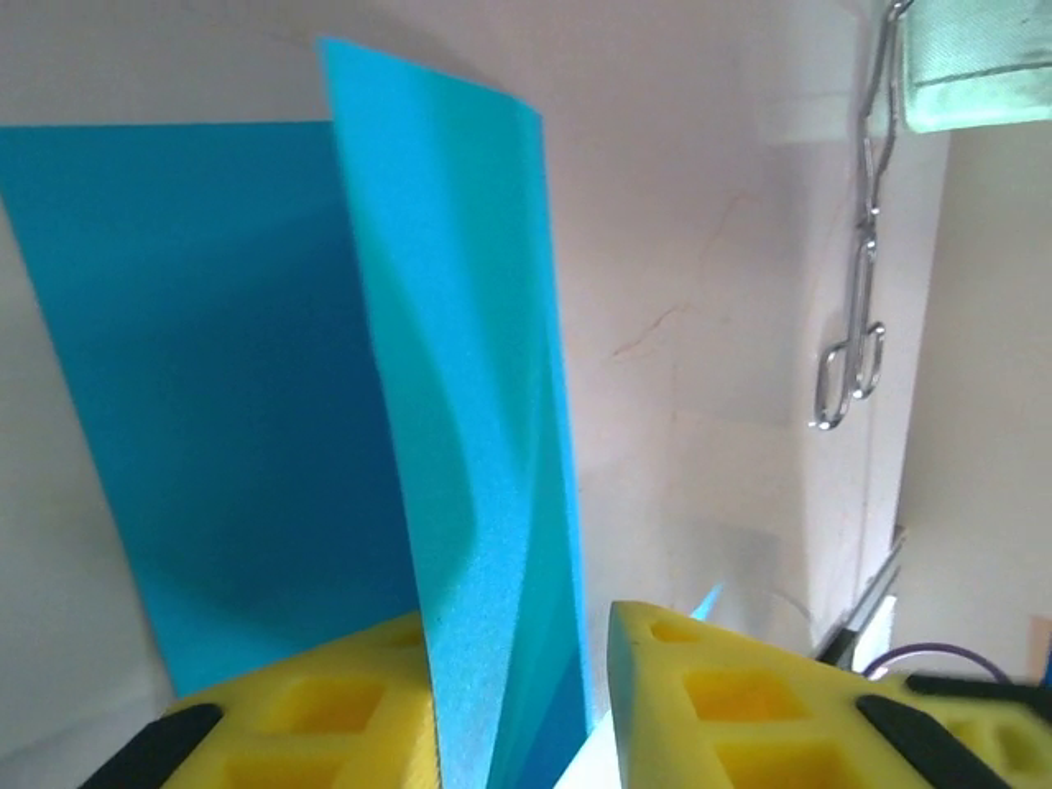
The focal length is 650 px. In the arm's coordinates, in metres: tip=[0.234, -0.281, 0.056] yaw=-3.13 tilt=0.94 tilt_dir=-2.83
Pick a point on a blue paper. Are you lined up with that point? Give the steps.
Blue paper: at (188, 250)
Spot straight below the gripper: (362, 559)
Gap right in the image ~ -0.025 m
Gap up in the image ~ 0.055 m
Image right, in the arm's axes = (cos(yaw), sin(yaw)) = (cos(-3.13), sin(-3.13)) = (-1.000, -0.012)
Image up, in the arm's axes = (-sin(yaw), cos(yaw)) = (0.012, -1.000)
Move = gap right * image right + gap up * image up = -0.025 * (-1.000, -0.012) + 0.055 * (0.012, -1.000) = (0.026, -0.055) m
New position = tip + move = (0.234, -0.281) + (0.026, -0.055) = (0.260, -0.336) m
Distance to move = sqrt(0.026**2 + (-0.055)**2) = 0.061 m
Lined up (within 0.02 m)? 0.061 >= 0.02, so no
